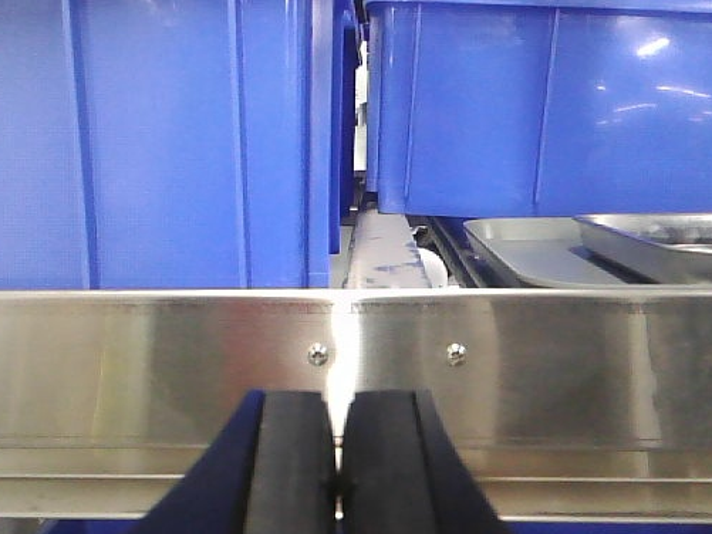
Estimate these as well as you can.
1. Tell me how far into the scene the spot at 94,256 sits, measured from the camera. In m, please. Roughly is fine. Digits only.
0.31
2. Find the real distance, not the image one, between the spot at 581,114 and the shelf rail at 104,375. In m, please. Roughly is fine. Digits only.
0.41
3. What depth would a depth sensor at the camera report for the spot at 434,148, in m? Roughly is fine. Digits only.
0.54
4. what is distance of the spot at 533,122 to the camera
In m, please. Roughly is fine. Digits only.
0.54
